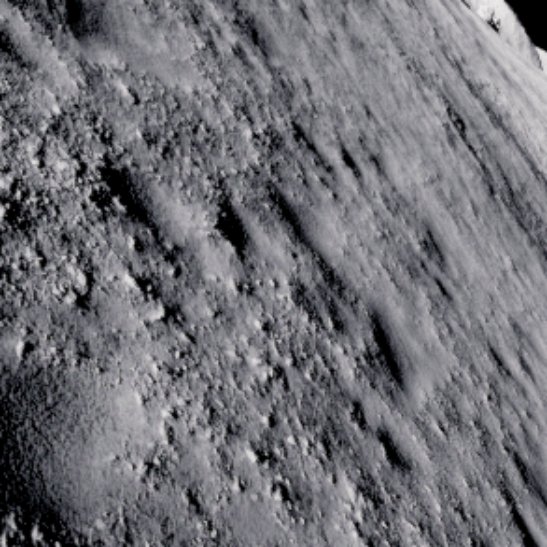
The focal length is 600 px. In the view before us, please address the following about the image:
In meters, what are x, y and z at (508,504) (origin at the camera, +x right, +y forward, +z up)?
(2.35, 5.45, -2.31)

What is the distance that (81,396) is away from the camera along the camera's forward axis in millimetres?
3070

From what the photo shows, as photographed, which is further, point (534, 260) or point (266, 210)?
point (534, 260)

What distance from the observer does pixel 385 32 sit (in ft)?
67.4

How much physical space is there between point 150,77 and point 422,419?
4.10m

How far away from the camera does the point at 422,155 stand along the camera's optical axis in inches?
510

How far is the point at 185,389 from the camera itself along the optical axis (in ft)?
11.7

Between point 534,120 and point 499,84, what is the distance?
17.3 feet

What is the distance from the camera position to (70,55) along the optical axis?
5.34 metres

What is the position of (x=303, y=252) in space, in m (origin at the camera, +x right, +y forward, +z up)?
(0.33, 5.96, 0.17)

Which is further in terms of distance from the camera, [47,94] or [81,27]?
[81,27]

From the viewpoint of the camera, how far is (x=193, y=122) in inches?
243

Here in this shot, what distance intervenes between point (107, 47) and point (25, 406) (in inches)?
158

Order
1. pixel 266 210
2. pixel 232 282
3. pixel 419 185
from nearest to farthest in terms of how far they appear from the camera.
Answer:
pixel 232 282
pixel 266 210
pixel 419 185

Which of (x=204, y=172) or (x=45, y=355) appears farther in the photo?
(x=204, y=172)

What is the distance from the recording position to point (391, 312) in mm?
6526

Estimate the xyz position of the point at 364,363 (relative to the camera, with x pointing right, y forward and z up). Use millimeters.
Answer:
(853, 5334, -830)

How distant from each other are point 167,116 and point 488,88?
132ft

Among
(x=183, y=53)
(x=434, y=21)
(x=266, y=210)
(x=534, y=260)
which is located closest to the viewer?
(x=266, y=210)

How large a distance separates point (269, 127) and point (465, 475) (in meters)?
4.62

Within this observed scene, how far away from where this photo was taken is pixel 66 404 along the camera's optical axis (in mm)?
2985

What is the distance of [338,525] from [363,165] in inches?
260

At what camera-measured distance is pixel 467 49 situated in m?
47.3
